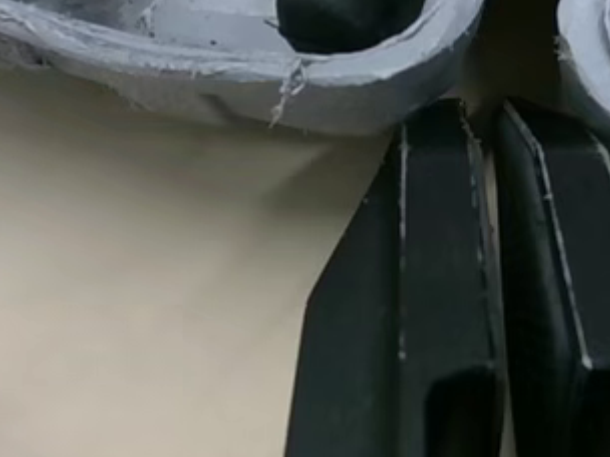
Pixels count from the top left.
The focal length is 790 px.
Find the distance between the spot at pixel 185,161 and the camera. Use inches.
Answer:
Roughly 4.2 inches from the viewpoint.
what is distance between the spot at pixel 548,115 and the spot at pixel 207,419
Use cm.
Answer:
Around 5.2 centimetres, point to point.
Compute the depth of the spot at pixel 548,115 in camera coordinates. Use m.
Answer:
Approximately 0.082 metres.
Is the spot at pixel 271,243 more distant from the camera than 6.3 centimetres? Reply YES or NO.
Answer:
YES.
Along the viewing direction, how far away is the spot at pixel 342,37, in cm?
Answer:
Looks like 8.2 centimetres.
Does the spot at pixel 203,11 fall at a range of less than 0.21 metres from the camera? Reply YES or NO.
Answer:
YES.
